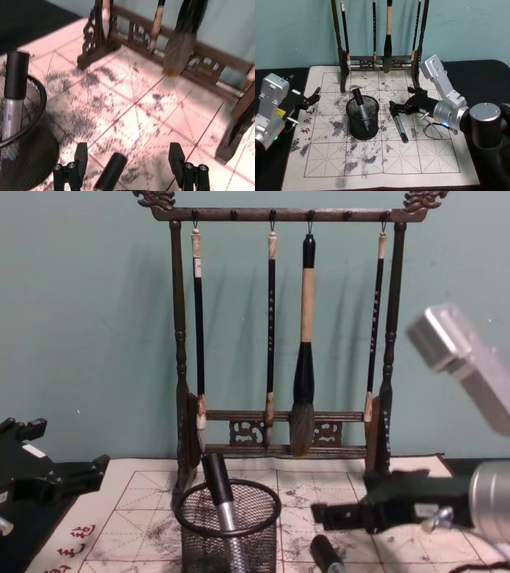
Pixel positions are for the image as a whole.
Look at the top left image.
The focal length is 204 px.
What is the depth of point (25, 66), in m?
0.183
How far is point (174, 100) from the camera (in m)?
0.311
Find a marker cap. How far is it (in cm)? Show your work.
Position in the image: (109, 173)
Edges: (102, 190), (121, 154)
Size in pixels = sqrt((121 - 102)^2 + (190 - 154)^2) = 41 px
Real size ≈ 4.3 cm
Distance from the camera = focal length * real size / size in pixels = 204 * 4.3 / 41 = 21.4 cm
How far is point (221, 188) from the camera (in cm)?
22.3
